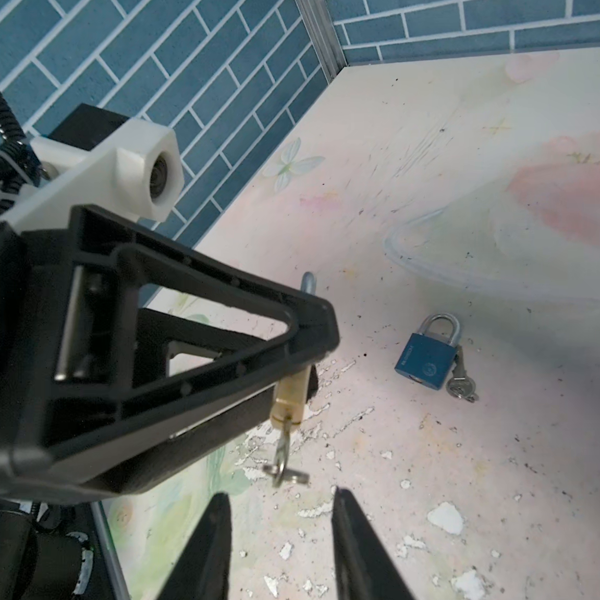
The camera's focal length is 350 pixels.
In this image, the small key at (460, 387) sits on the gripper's right.
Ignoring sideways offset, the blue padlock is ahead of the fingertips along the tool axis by 6.9 inches.
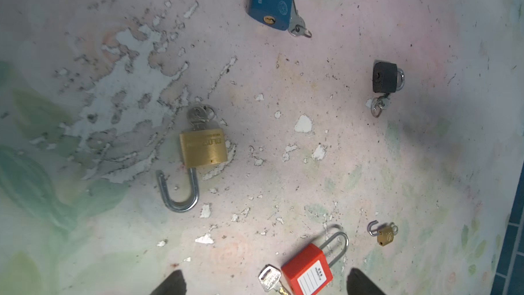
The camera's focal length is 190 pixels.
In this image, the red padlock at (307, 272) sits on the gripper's right.
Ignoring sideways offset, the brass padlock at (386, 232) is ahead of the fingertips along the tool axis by 5.4 inches.
